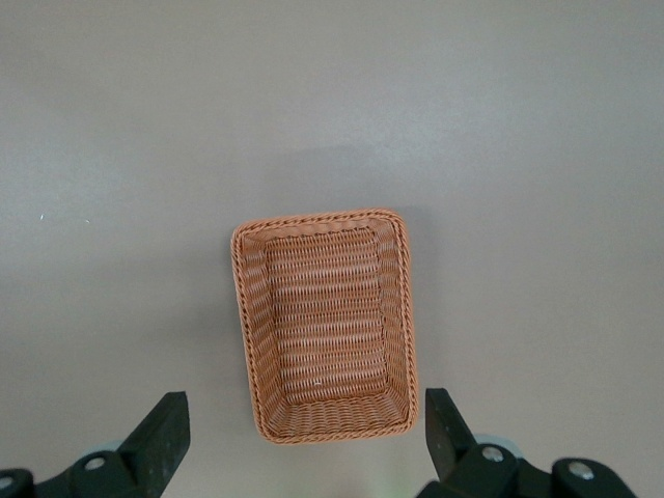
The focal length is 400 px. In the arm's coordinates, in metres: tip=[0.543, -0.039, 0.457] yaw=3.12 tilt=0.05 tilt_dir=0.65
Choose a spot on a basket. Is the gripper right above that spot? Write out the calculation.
Basket: pixel (324, 279)
Where the gripper would land: (336, 247)
Offset right in the picture ≈ -0.018 m
Offset up in the picture ≈ -0.049 m
Picture right, in the arm's axes = (cos(yaw), sin(yaw)) = (cos(3.12), sin(3.12)) = (-1.000, 0.022)
Picture up, in the arm's axes = (-sin(yaw), cos(yaw)) = (-0.022, -1.000)
Move = offset right × picture right + offset up × picture up = -0.018 × (-1.000, 0.022) + (-0.049) × (-0.022, -1.000) = (0.019, 0.049) m
New position = tip + move = (0.543, -0.039) + (0.019, 0.049) = (0.562, 0.010) m
Distance to move = √(0.019² + 0.049²) = 0.053 m
Lined up (within 0.02 m)? 0.053 ≥ 0.02, so no
